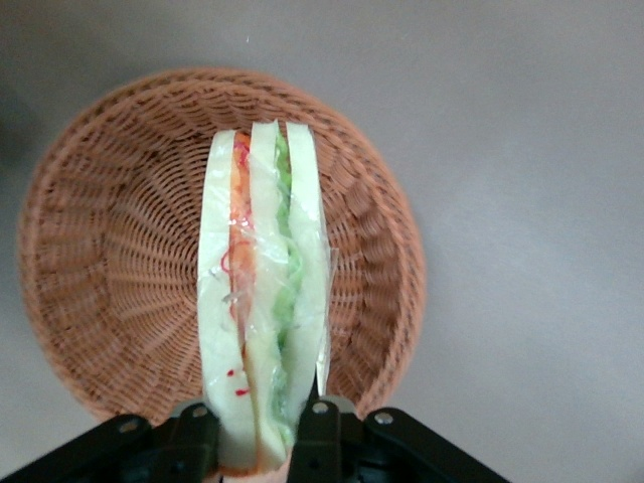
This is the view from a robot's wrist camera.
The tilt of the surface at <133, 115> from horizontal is 60°.
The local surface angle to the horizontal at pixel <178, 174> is 3°.
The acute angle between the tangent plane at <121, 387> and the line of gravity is 32°.
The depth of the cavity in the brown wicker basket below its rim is 0.044 m.
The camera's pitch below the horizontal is 79°.
